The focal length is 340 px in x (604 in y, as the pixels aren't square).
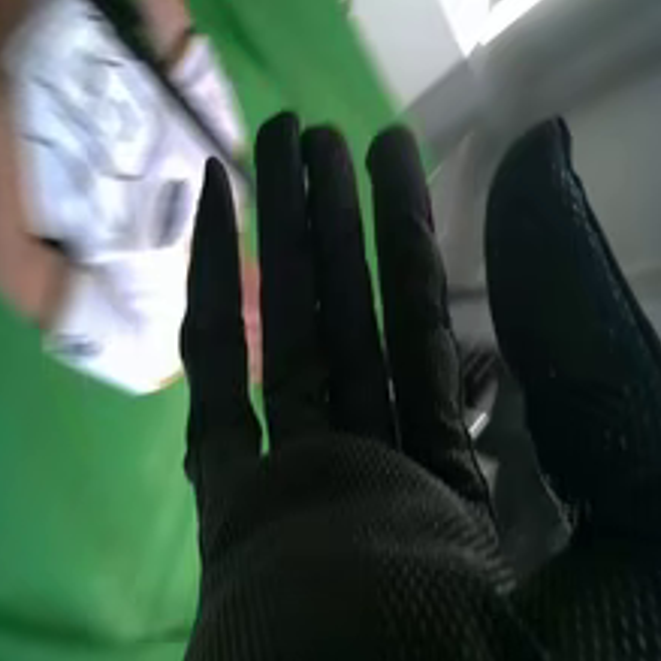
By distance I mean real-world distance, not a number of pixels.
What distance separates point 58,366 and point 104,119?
17.50 inches

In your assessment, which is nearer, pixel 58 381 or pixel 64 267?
pixel 64 267

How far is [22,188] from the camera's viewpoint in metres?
0.521

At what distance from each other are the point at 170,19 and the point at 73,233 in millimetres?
270

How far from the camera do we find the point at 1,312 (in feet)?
2.482

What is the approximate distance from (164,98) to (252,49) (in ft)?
1.542

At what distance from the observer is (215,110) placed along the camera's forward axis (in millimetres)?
694

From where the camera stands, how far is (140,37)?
1.872ft

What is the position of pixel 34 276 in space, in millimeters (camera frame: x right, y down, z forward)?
(-495, -51, 568)

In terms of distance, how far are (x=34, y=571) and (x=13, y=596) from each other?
4.3 cm

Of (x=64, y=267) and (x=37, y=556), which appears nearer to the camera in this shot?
(x=64, y=267)

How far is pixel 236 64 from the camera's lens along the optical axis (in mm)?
987

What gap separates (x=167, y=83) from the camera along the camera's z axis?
2.004 ft

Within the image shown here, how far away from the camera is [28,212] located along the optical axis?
21.07 inches

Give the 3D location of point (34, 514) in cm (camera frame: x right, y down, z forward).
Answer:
(-69.8, 24.5, 80.3)

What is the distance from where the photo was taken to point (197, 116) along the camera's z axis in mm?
656

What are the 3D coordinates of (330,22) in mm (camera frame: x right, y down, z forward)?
(0, -599, 1170)

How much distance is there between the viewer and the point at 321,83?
3.752ft

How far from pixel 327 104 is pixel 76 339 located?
82.1cm

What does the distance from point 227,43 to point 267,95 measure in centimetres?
13.4

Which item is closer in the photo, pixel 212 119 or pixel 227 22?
pixel 212 119
